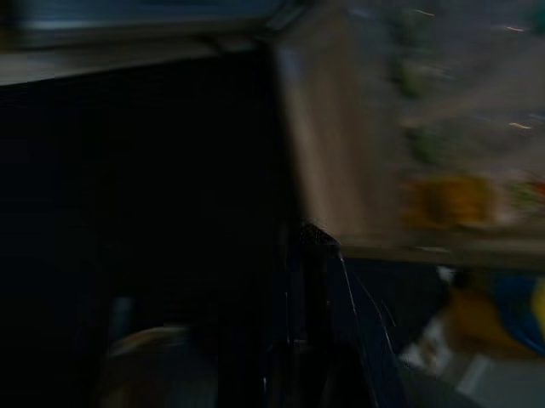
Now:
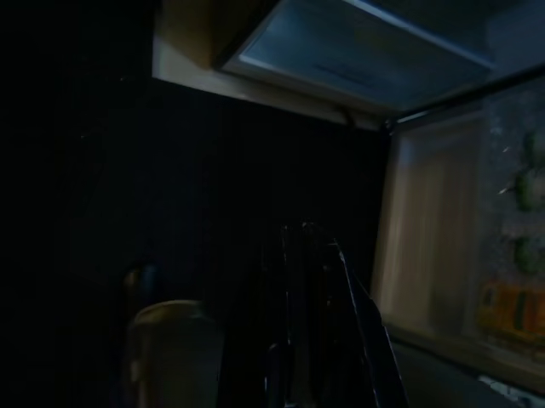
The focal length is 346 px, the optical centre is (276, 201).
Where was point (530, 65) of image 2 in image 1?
out of view
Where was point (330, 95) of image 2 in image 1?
[181, 26]
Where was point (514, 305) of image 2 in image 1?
[429, 198]
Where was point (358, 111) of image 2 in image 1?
[223, 33]
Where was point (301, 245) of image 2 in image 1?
on the gripper
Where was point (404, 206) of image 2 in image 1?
[307, 122]
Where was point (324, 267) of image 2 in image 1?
on the gripper
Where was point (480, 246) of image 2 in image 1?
[384, 148]
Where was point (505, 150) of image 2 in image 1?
[379, 36]
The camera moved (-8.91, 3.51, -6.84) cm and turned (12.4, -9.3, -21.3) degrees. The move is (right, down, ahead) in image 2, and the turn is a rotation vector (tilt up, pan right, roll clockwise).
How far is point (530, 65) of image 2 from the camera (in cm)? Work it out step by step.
In image 1: out of view, so can't triangulate
Estimated depth ≈ 61.6 cm
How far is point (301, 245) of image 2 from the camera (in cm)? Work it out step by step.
In image 1: it moves with the camera, so can't triangulate
Estimated depth ≈ 8.5 cm
